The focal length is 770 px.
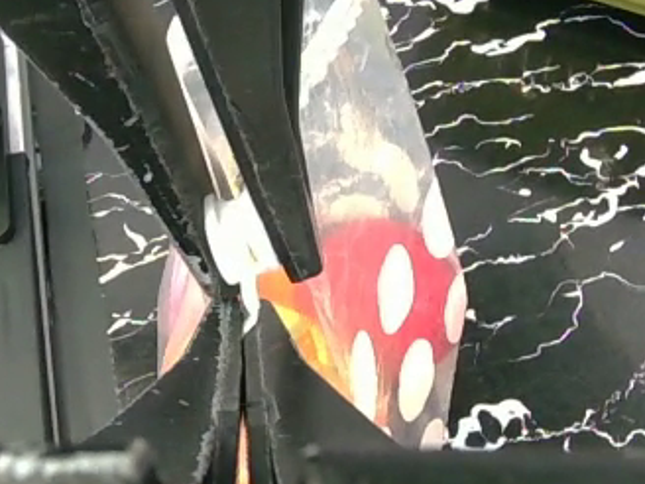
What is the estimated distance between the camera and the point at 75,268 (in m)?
0.454

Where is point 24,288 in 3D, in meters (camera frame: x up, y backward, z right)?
(-0.028, -0.444, -0.177)

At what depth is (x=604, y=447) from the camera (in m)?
0.390

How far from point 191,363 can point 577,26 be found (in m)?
0.507

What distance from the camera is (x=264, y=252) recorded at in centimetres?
12.7

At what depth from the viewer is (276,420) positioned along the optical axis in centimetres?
8.8

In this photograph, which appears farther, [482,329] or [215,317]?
[482,329]

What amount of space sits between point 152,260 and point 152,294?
0.023 metres

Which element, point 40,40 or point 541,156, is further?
point 541,156

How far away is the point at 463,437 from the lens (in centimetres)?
39.3

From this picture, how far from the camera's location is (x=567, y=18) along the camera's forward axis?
1.803 feet

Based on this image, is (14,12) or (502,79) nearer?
(14,12)

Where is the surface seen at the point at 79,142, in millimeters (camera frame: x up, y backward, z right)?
(67, -507, -164)

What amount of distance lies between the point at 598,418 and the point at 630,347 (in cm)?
4.5

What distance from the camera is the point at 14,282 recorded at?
1.463 ft

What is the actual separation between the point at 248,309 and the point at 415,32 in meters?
0.453

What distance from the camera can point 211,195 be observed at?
129 millimetres

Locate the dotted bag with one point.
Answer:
(392,246)
